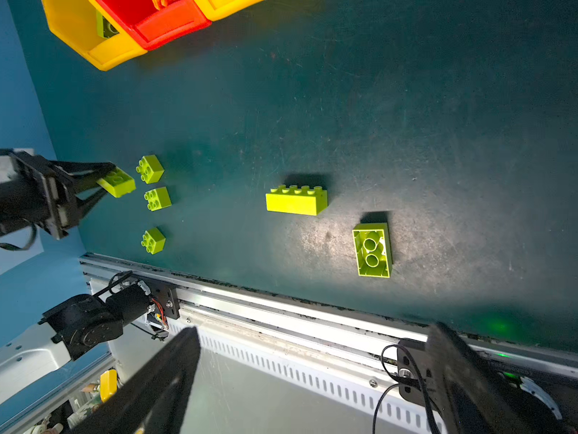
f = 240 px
An instruction says 'move ___ from the lime green lego at (371, 234) to reach the small lime brick at (149, 167)' in the camera's view. Which word would make it wrong, right or left?
Right
Always grabbing the rightmost remaining item in view, which of the lime green lego at (371, 234) or the small lime brick at (149, 167) gets picked second?
The small lime brick
If pixel size alone were used to judge real size, would that method overestimate or underestimate the small lime brick at (149, 167) relative to the lime green lego at (371, 234)?
Underestimate
